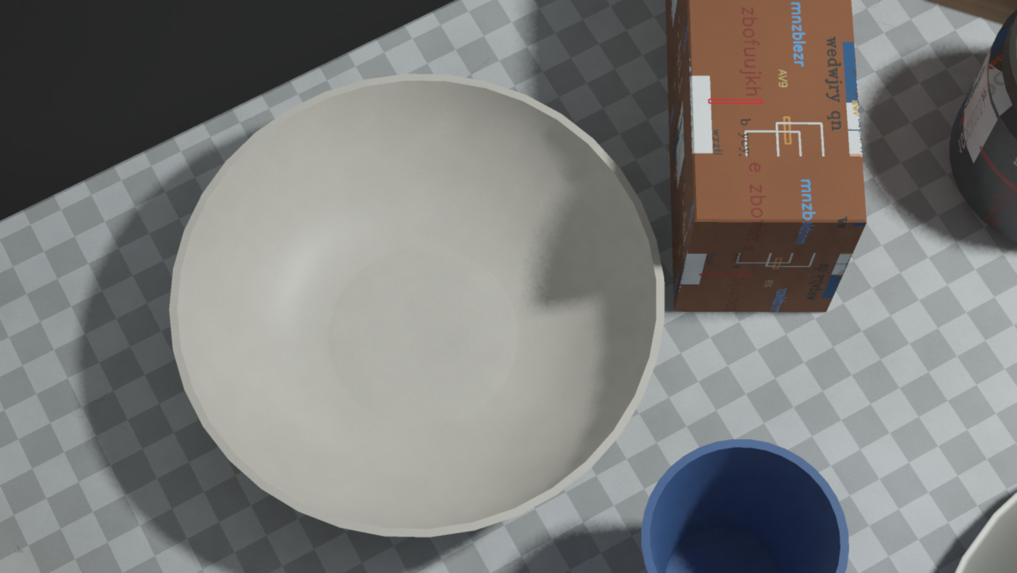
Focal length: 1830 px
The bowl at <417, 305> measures 18.7 cm across.
